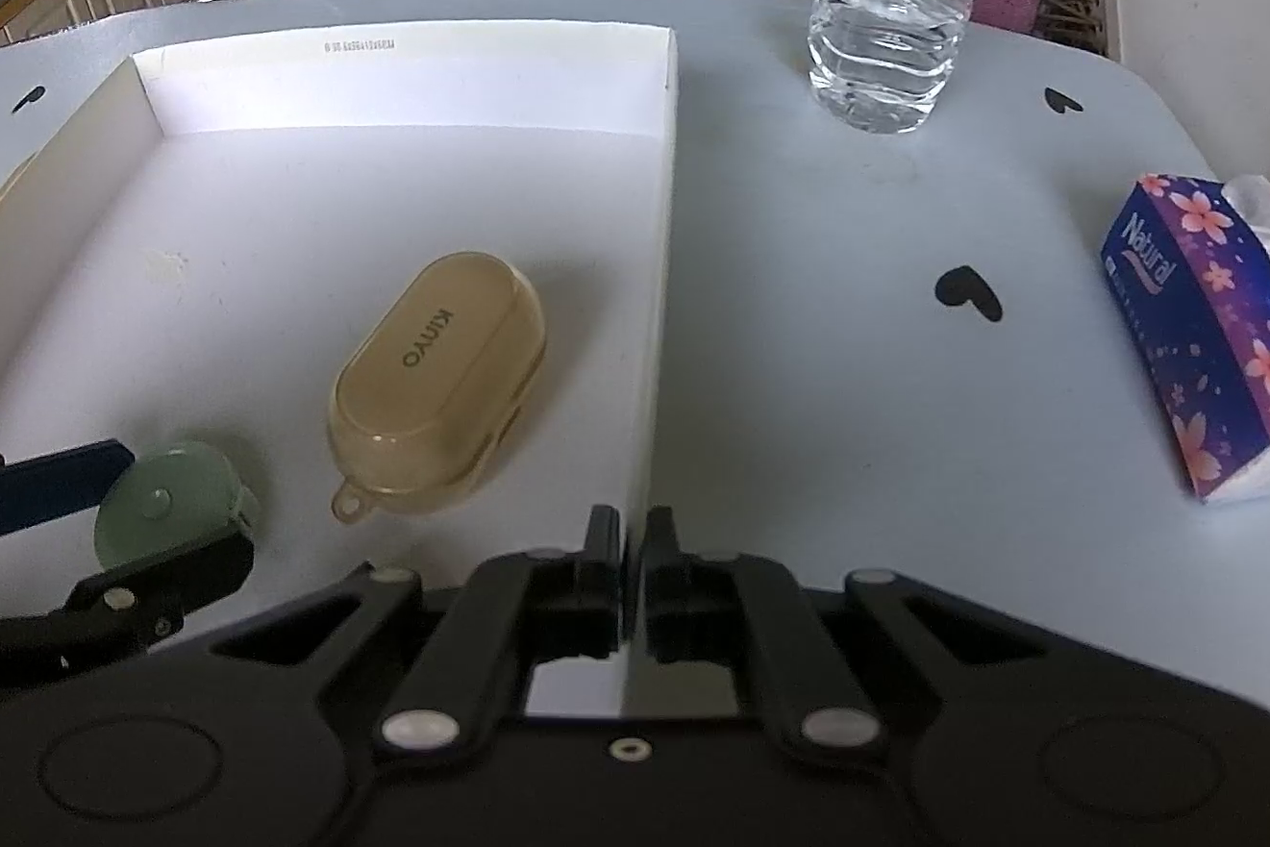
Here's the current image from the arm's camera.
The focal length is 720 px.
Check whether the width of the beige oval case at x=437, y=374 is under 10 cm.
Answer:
yes
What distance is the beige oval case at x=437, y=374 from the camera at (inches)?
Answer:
6.7 in, roughly.
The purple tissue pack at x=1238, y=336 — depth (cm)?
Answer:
17.1 cm from the camera.
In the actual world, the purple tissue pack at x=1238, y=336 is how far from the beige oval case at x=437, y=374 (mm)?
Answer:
Around 243 mm, point to point.
